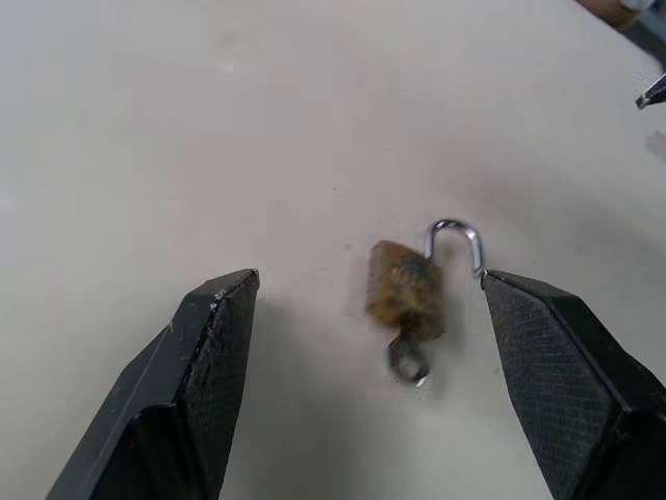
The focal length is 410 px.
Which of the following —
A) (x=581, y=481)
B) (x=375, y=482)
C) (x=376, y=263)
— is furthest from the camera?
(x=376, y=263)

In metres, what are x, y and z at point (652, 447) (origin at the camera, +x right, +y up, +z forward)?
(0.044, -0.027, 0.056)

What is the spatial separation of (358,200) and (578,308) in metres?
0.076

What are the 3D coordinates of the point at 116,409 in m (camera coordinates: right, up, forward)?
(-0.031, -0.023, 0.058)

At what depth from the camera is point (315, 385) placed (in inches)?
3.87

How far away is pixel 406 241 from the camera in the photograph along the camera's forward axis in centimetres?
13.2

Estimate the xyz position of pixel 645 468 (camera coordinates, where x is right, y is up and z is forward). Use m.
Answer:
(0.044, -0.031, 0.057)

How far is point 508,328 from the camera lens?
9.1 centimetres

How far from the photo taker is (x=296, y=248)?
4.63 inches

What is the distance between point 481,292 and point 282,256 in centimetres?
6.4

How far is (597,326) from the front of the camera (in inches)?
2.74

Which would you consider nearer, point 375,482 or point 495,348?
point 375,482

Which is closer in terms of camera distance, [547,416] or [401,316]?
[547,416]

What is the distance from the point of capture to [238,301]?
0.274 ft

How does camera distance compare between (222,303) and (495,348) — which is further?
(495,348)

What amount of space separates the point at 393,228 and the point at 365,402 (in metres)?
0.056

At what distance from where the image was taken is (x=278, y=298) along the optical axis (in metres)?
0.108

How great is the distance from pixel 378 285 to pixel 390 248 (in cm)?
1.2

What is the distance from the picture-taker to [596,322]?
2.77 inches

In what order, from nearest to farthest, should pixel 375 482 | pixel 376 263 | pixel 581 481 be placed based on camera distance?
pixel 581 481 < pixel 375 482 < pixel 376 263

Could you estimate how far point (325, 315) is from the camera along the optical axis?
0.361 ft

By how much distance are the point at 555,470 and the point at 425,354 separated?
0.046m

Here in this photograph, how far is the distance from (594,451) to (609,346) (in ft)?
0.054
